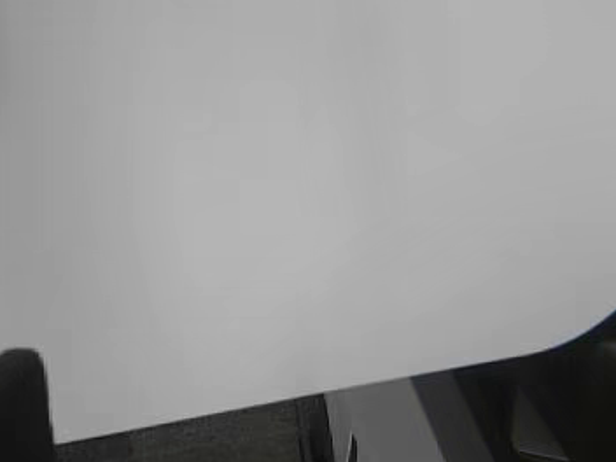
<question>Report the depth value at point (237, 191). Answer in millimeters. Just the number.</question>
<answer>233</answer>
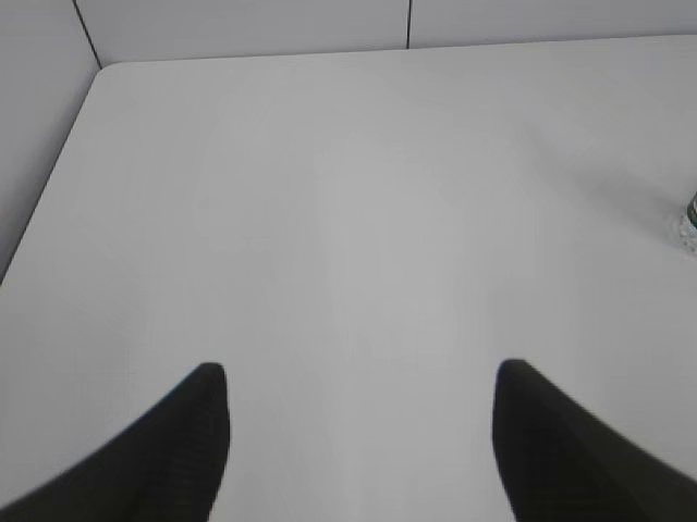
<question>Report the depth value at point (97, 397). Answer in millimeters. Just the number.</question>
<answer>356</answer>
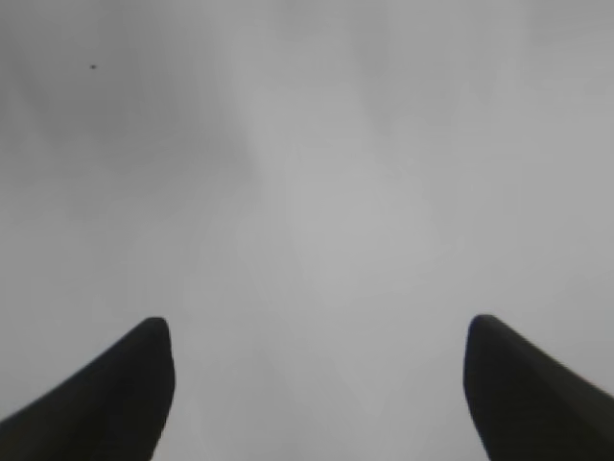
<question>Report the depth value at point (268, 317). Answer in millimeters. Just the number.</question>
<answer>203</answer>
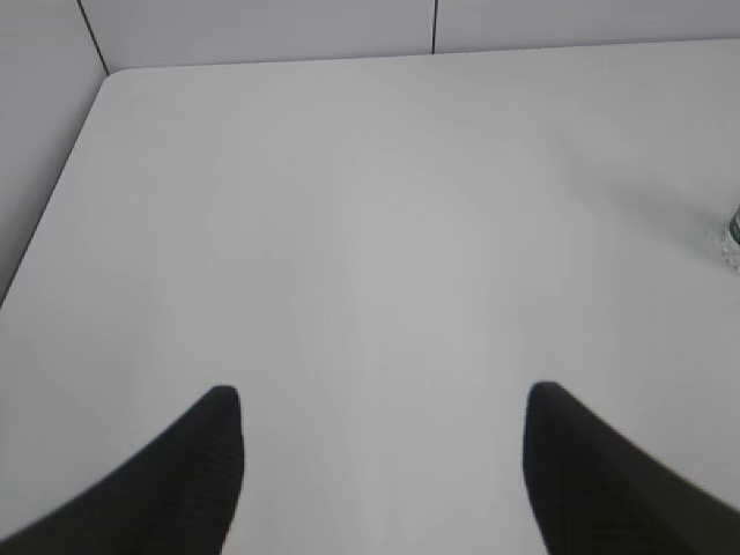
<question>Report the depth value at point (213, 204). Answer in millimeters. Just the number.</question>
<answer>492</answer>
